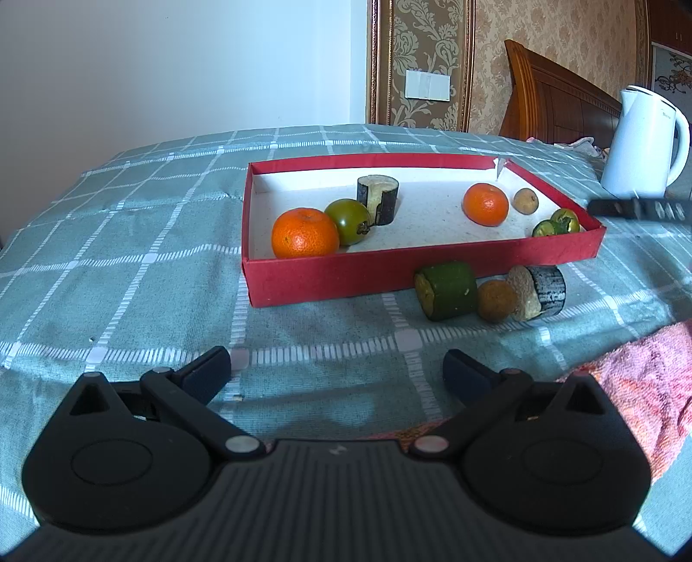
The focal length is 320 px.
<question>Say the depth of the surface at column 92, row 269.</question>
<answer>roughly 21.6cm</answer>
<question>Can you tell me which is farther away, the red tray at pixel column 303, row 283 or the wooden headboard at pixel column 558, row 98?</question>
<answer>the wooden headboard</answer>
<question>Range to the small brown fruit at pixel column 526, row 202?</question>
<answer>roughly 28.6cm</answer>
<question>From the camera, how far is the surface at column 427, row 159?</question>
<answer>roughly 34.9cm</answer>
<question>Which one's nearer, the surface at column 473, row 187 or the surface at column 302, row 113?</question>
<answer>the surface at column 473, row 187</answer>
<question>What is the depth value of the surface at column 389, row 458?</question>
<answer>roughly 5.7cm</answer>
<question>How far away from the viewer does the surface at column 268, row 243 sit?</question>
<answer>roughly 24.1cm</answer>
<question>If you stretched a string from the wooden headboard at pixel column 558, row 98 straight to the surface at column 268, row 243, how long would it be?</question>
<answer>roughly 147.7cm</answer>
